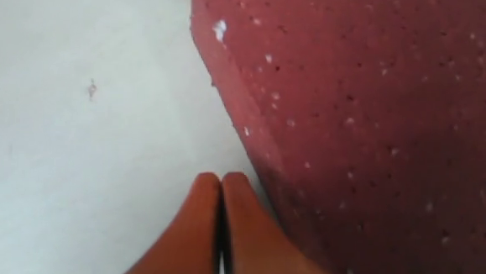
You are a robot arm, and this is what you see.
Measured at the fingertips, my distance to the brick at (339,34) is 2.3 inches.
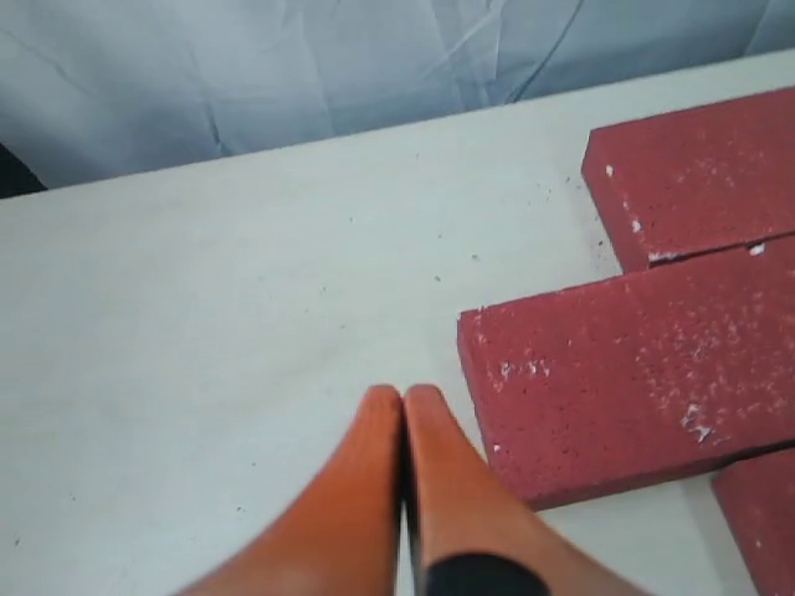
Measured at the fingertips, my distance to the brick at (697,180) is 15.3 inches.
